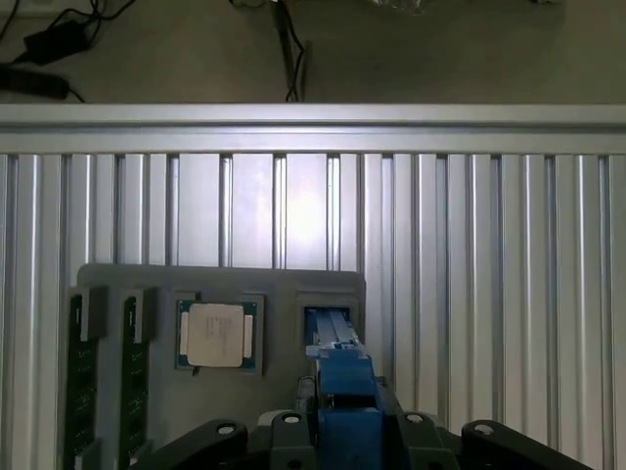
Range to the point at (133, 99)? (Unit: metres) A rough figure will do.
The point at (133, 99) sits about 1.12 metres away.

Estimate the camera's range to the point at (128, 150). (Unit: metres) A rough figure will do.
Around 0.28 metres.

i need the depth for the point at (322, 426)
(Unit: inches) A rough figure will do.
That's 4 inches.

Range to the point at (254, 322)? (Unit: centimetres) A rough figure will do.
Around 26 centimetres.

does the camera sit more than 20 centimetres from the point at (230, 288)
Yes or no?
yes

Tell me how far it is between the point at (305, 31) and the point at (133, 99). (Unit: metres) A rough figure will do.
I'd say 0.55 metres.

